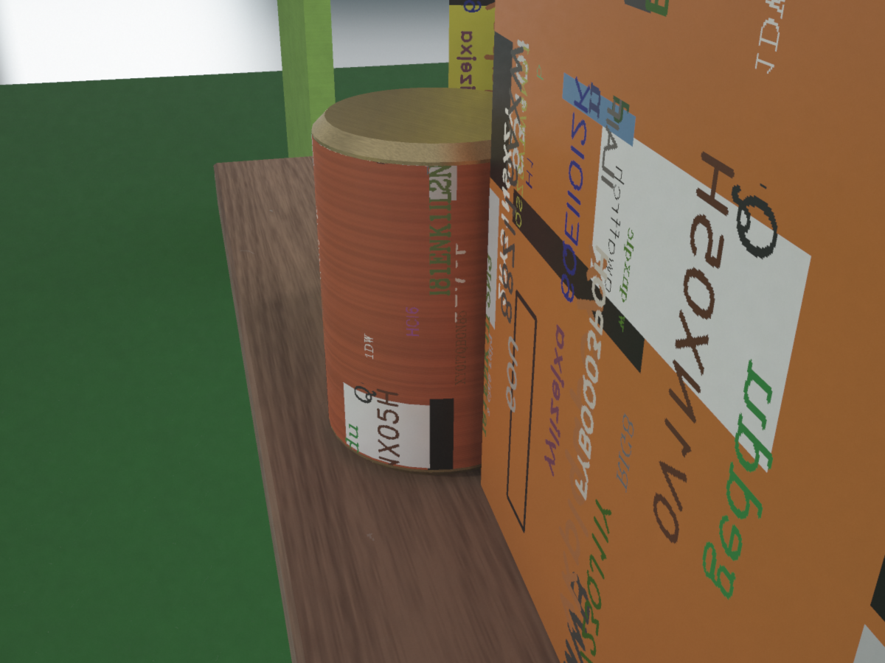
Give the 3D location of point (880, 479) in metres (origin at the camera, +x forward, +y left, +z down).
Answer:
(0.105, -0.049, 0.017)

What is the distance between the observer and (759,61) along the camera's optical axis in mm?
120

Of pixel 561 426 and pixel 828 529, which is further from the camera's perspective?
pixel 561 426

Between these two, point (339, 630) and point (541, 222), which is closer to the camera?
point (541, 222)

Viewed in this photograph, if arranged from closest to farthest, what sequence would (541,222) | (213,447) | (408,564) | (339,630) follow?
(541,222) < (339,630) < (408,564) < (213,447)

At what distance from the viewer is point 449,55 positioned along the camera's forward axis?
0.353 meters

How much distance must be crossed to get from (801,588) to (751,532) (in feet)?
0.042

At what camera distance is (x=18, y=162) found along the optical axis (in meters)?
3.195

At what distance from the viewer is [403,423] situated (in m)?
0.290

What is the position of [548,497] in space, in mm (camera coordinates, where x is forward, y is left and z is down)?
(228, -26, 41)

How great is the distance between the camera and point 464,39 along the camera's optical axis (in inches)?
13.77

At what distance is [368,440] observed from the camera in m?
0.299

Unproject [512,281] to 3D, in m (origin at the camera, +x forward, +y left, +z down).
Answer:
(0.239, -0.018, -0.013)

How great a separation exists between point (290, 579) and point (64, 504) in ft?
4.674

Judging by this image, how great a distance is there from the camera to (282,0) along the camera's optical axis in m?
2.430

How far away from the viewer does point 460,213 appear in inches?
10.15

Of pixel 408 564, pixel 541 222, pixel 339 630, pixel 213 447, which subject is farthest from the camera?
pixel 213 447

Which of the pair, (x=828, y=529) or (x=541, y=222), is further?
(x=541, y=222)

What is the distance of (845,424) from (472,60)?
0.271m

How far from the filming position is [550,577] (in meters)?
0.233

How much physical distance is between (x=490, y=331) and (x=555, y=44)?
0.312ft

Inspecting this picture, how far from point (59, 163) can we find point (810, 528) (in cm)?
341.1

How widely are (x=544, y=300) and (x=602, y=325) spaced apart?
0.035m
